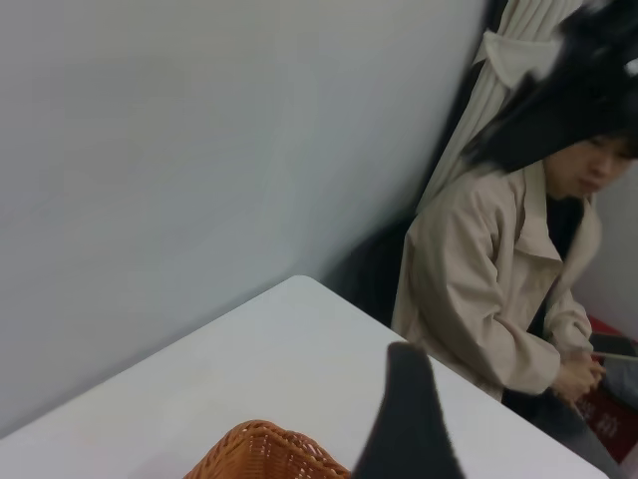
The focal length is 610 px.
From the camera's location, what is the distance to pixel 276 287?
0.966 meters

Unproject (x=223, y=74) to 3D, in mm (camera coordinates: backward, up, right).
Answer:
(-625, 176, -104)

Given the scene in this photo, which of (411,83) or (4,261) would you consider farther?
(411,83)

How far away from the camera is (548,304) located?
48.08 inches

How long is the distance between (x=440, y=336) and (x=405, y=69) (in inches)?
18.87

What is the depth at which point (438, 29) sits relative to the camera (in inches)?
37.27

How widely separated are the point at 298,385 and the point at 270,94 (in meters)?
0.376

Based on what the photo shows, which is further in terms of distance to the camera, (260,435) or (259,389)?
(259,389)

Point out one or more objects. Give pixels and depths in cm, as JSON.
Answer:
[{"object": "brown basket", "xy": [264, 454], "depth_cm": 55.8}, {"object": "beige jacket", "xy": [498, 270], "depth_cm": 106.1}]

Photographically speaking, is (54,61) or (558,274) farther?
(558,274)

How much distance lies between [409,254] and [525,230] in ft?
0.724

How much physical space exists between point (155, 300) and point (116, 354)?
0.266 ft

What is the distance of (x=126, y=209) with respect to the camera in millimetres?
622

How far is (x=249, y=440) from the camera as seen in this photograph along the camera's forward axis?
0.545 metres

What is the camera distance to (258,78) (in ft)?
2.204

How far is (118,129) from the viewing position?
556 millimetres

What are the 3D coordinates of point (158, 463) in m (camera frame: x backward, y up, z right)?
(-0.670, -0.236, -0.182)

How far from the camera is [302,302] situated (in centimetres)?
96.1
